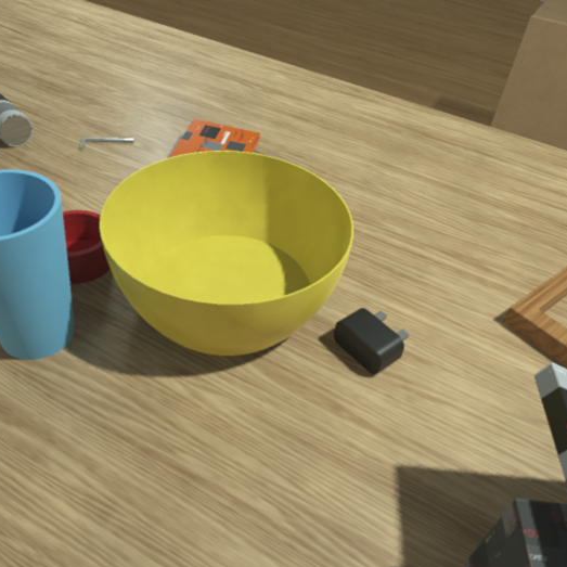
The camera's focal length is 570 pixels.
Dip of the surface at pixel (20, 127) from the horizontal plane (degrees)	90°
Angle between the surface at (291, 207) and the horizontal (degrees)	74°
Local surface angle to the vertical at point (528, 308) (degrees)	90°
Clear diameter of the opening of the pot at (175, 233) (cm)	17 centimeters
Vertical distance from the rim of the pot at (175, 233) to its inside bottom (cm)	7 centimeters
